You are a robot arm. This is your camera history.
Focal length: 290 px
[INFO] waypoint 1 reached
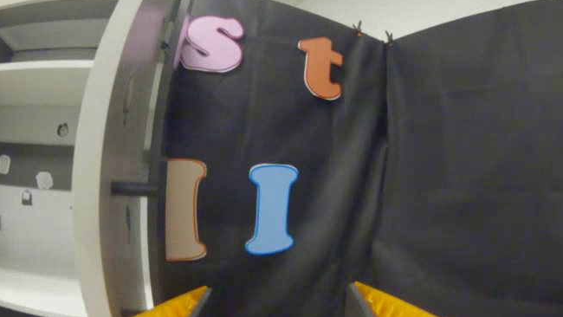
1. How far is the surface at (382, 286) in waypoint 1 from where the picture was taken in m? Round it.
It's about 0.91 m away.
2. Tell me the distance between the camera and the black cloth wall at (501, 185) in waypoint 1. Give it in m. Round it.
I'd say 0.64 m.
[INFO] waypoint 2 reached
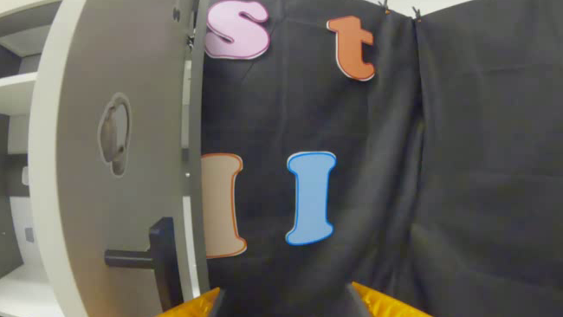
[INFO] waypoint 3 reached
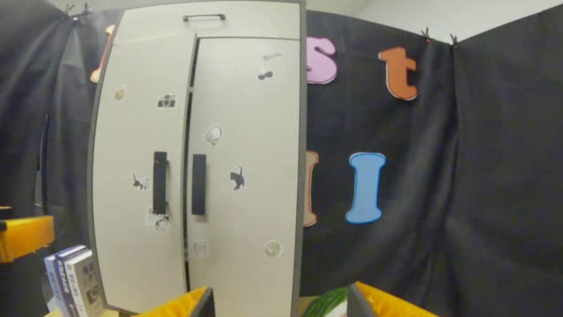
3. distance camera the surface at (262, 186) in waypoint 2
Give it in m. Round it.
About 0.75 m.
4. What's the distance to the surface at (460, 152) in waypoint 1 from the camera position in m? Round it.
I'd say 0.78 m.
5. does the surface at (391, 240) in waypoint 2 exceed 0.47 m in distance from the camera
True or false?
true
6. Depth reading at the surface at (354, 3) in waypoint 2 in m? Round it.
Looks like 0.87 m.
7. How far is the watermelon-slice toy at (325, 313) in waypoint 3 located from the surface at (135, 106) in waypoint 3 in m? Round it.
My estimate is 0.85 m.
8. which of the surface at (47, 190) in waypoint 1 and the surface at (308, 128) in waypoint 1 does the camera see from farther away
I think the surface at (308, 128) in waypoint 1.
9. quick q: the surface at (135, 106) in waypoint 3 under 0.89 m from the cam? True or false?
true
